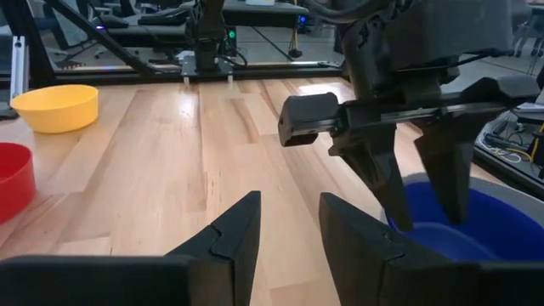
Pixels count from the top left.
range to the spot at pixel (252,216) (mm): 81
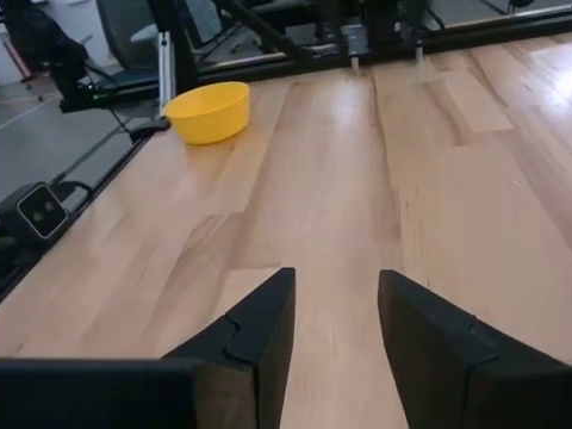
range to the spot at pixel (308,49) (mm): 705
